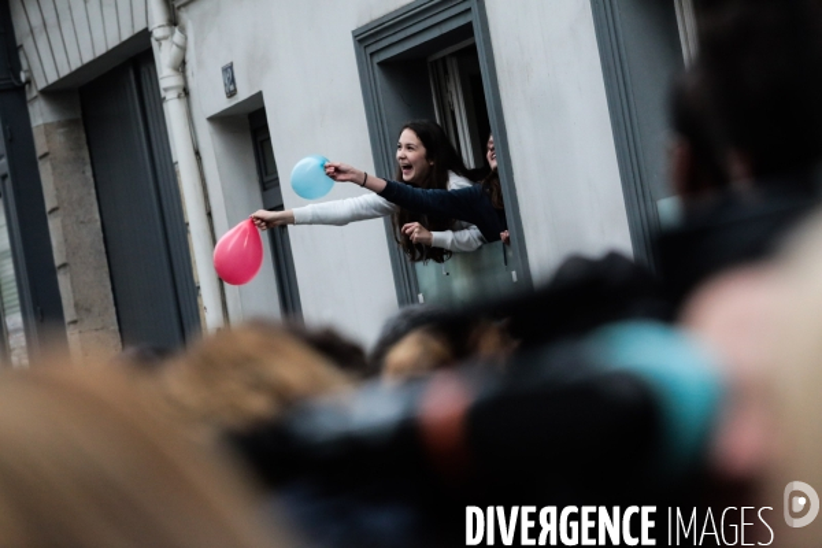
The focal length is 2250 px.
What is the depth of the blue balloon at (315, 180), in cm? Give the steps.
Edges: (313, 154), (313, 200)
Physical size ~ 16.6 cm
Apparent size = 200 - 154 = 46 px
Depth = focal length * physical size / apparent size = 2250 * 16.6 / 46 = 812.0 cm
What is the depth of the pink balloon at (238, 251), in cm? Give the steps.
Edges: (240, 222), (239, 285)
Physical size ~ 23.8 cm
Apparent size = sqrt((240 - 239)**2 + (285 - 222)**2) = 63 px
Depth = focal length * physical size / apparent size = 2250 * 23.8 / 63 = 850.0 cm
